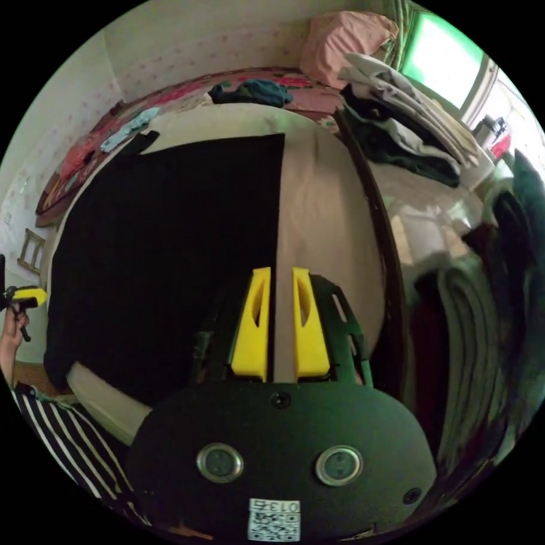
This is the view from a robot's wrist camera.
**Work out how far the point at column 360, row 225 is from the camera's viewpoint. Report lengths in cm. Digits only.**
30

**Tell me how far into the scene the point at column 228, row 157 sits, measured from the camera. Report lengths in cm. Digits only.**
36

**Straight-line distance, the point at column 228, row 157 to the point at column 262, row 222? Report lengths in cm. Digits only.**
22

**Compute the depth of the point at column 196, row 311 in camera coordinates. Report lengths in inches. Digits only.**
10

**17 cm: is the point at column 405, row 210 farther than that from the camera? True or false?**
True

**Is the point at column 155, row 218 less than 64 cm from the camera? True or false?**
True

